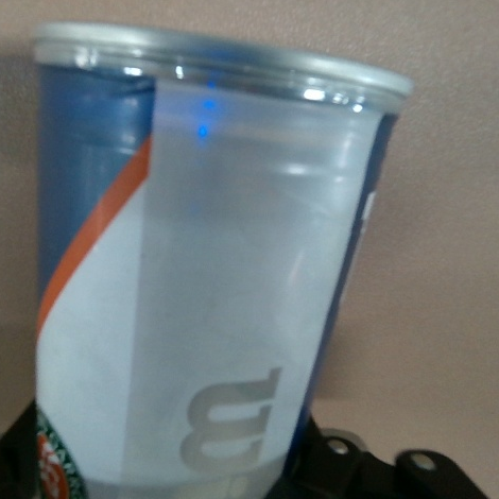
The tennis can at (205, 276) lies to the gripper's right.
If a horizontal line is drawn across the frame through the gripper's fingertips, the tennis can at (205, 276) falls above it.
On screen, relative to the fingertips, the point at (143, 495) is lower.
